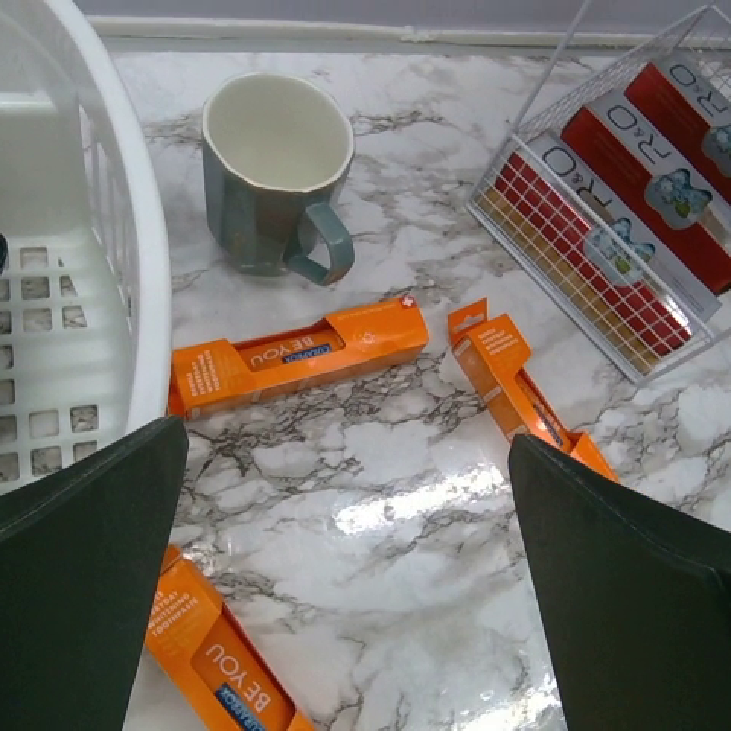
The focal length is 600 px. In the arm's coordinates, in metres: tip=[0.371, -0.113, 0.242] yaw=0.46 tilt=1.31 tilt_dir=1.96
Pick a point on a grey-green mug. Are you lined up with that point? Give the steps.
Grey-green mug: at (279, 143)
Where the gripper would land, going straight down: (260, 557)
Error right in the image: about -0.013 m (measured in the arm's xy plane; from this camera angle, the point appears right of the landing spot)
Error up in the image: about 0.215 m
Image right, in the arm's axes = (cos(yaw), sin(yaw)) = (cos(0.46), sin(0.46)) = (0.896, 0.444)
Image up, in the arm's axes = (-sin(yaw), cos(yaw)) = (-0.444, 0.896)
Move = error right * image right + error up * image up = -0.013 * (0.896, 0.444) + 0.215 * (-0.444, 0.896) = (-0.107, 0.187) m
Goal = tip + move = (0.371, -0.113) + (-0.107, 0.187) = (0.264, 0.074) m
Distance to move = sqrt((-0.107)^2 + 0.187^2) = 0.215 m
Lined up (within 0.02 m)? 0.215 >= 0.02, so no
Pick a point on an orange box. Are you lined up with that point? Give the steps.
Orange box: at (195, 638)
Where the gripper would land, going straight down: (260, 557)
Error right in the image: about -0.032 m
Error up in the image: about -0.043 m
Image right, in the arm's axes = (cos(yaw), sin(yaw)) = (cos(0.46), sin(0.46)) = (0.896, 0.444)
Image up, in the arm's axes = (-sin(yaw), cos(yaw)) = (-0.444, 0.896)
Move = error right * image right + error up * image up = -0.032 * (0.896, 0.444) + (-0.043) * (-0.444, 0.896) = (-0.010, -0.053) m
Goal = tip + move = (0.371, -0.113) + (-0.010, -0.053) = (0.361, -0.166) m
Distance to move = sqrt((-0.010)^2 + (-0.053)^2) = 0.054 m
Lined up (within 0.02 m)? 0.054 >= 0.02, so no
